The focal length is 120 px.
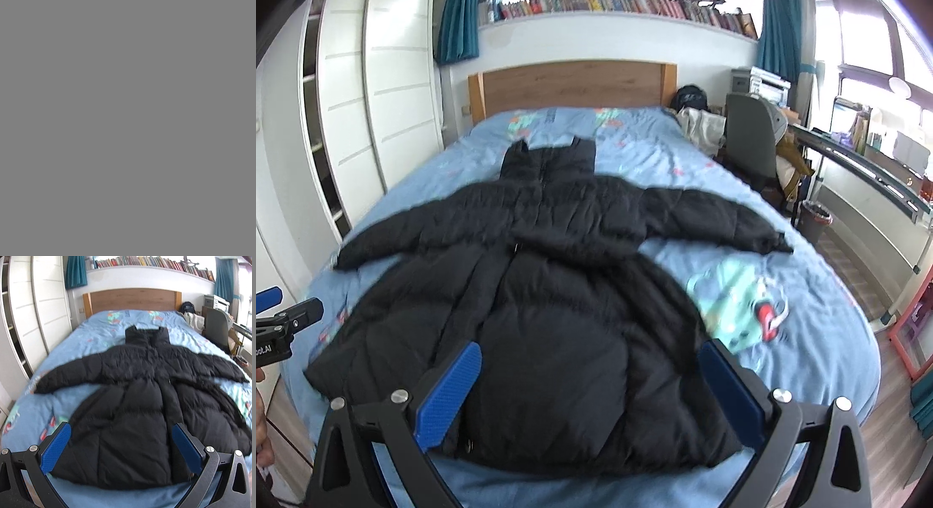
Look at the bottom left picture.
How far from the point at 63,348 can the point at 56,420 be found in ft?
2.163

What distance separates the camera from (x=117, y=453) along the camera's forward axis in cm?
21.1

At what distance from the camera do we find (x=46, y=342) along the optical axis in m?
1.069

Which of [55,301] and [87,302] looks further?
[87,302]

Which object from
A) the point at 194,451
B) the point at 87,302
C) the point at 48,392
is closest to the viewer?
the point at 194,451

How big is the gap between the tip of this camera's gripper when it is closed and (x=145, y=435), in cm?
13.7

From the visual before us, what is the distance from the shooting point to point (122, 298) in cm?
150.8

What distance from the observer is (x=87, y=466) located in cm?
18.2

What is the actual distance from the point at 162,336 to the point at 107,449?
0.651m

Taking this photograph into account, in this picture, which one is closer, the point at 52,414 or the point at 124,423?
the point at 124,423

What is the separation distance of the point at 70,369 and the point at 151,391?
352 mm

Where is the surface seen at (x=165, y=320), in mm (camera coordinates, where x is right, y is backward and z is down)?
(494, -1286, -769)

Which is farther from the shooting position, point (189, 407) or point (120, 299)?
point (120, 299)

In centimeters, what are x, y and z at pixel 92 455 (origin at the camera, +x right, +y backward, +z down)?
(-6.9, -20.8, 15.3)

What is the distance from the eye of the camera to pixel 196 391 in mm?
323

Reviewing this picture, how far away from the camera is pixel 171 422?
257mm

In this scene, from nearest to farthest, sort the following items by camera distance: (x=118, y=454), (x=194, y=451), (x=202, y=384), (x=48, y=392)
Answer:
(x=194, y=451) < (x=118, y=454) < (x=202, y=384) < (x=48, y=392)

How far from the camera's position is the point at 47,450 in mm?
58

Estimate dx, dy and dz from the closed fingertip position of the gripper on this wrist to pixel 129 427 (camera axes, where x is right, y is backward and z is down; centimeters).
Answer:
(1.3, -12.4, 6.1)

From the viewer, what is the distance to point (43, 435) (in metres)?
0.277

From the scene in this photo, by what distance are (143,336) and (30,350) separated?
3.395 ft

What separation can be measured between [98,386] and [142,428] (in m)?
0.255

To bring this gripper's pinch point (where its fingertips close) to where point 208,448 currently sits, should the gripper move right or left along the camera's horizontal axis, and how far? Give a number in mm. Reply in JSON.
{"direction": "right", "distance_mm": 65}

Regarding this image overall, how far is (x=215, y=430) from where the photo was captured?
215mm

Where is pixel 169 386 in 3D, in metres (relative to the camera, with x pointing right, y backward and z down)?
(0.138, -0.360, 0.012)

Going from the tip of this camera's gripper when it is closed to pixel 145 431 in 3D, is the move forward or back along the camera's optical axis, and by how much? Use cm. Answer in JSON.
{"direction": "forward", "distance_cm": 11.5}

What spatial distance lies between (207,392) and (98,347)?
2.083ft
